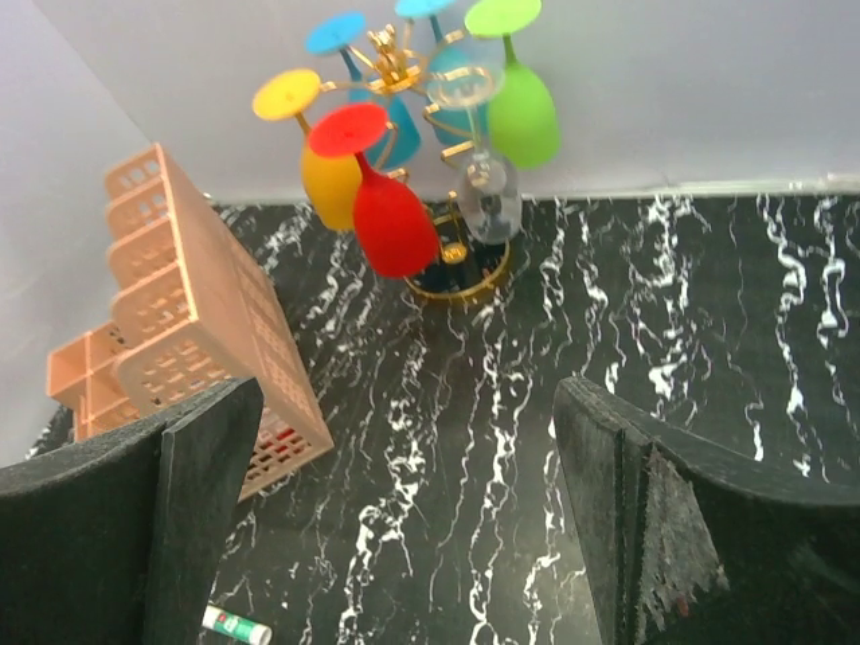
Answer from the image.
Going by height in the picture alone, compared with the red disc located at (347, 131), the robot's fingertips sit lower.
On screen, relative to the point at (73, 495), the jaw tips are higher.
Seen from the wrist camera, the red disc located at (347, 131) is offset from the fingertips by 0.060m left.
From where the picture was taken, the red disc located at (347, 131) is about 0.468m away.
